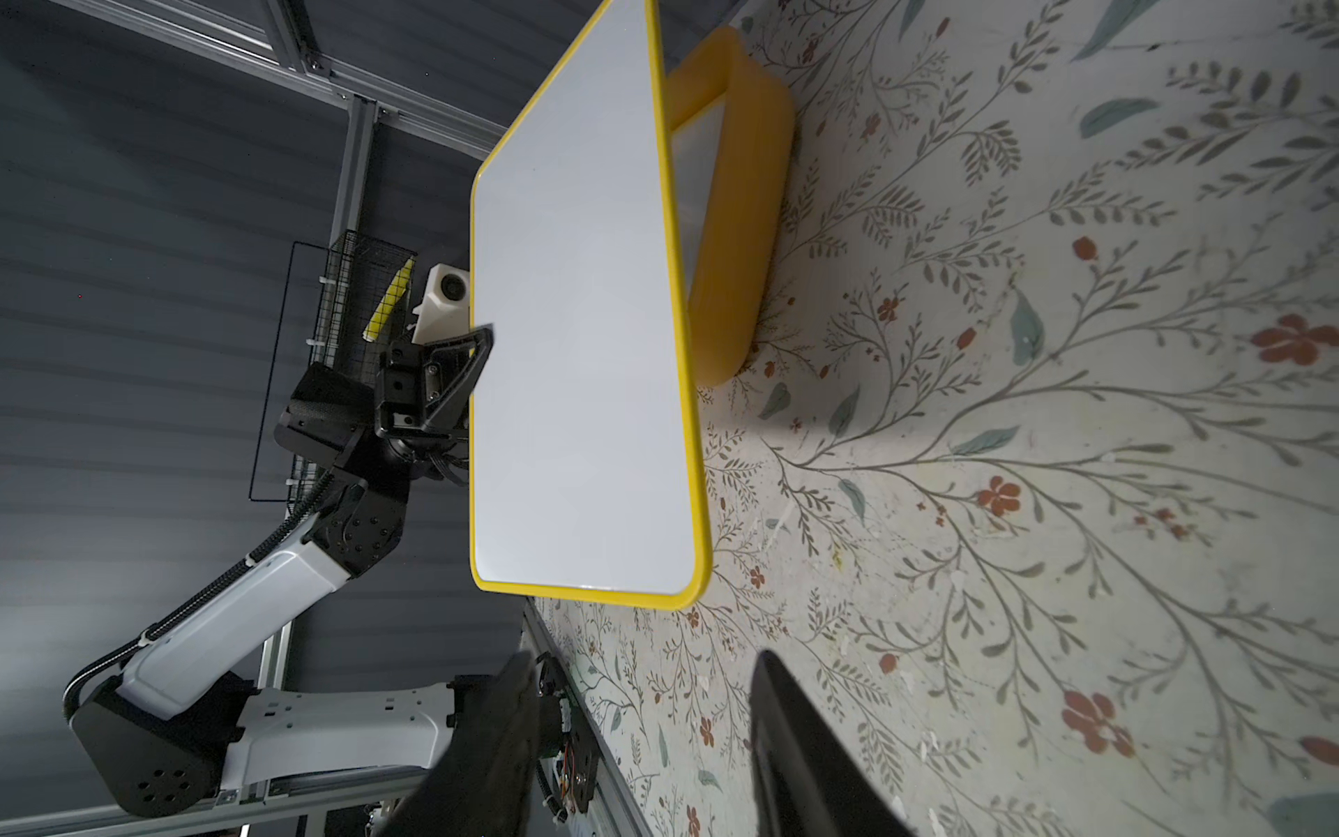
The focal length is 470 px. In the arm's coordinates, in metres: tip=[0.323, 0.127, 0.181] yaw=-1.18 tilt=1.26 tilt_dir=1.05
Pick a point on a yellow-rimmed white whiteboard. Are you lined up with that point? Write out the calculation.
Yellow-rimmed white whiteboard: pixel (588, 492)
Where the gripper would land if lowered straight down: (1075, 654)
Gap right in the image ~ -0.107 m
Gap up in the image ~ 0.059 m
Image right, in the arm's axes = (cos(yaw), sin(yaw)) = (cos(-1.18), sin(-1.18)) = (0.381, -0.925)
Image up, in the arm's axes = (-sin(yaw), cos(yaw)) = (0.925, 0.381)
Move = gap right * image right + gap up * image up = -0.107 * (0.381, -0.925) + 0.059 * (0.925, 0.381) = (0.014, 0.121) m
Target = tip + move = (0.323, 0.127) + (0.014, 0.121) = (0.337, 0.248) m
Distance to move = sqrt(0.014**2 + 0.121**2) = 0.122 m
Lined up (within 0.02 m)? 0.122 >= 0.02, so no
